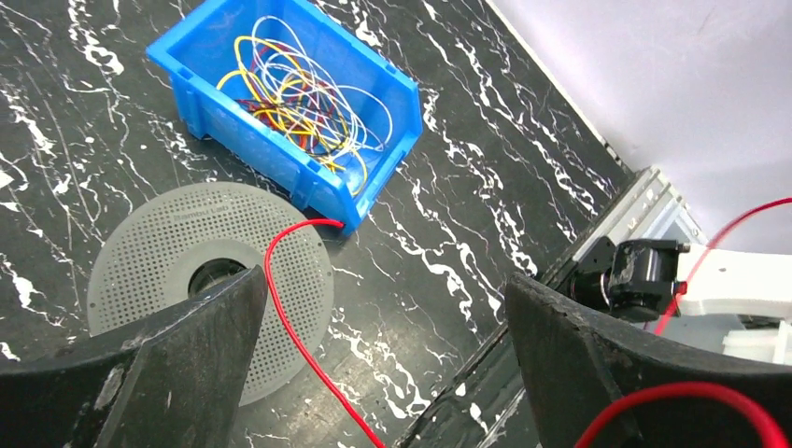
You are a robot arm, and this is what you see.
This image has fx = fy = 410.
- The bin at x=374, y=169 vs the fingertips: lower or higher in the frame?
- Higher.
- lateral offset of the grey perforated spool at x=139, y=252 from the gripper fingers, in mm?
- 207 millimeters left.
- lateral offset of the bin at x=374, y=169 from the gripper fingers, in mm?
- 16 millimeters left.
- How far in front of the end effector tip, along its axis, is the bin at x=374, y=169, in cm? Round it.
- 29 centimeters.
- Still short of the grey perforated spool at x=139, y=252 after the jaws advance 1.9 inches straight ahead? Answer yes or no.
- Yes.
